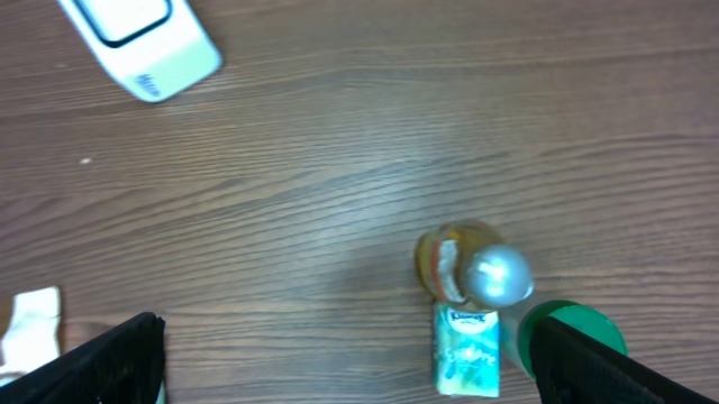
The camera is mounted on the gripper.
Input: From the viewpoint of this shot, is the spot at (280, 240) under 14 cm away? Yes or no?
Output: No
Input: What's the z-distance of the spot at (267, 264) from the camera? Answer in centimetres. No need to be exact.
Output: Somewhere near 34 cm.
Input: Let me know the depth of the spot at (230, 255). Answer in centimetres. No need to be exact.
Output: The spot at (230, 255) sits about 35 cm away.
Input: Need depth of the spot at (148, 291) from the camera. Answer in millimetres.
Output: Depth: 346 mm.
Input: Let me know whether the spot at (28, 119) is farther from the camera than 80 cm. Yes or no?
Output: No
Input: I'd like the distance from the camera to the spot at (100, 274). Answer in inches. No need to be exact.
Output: Approximately 14 in.
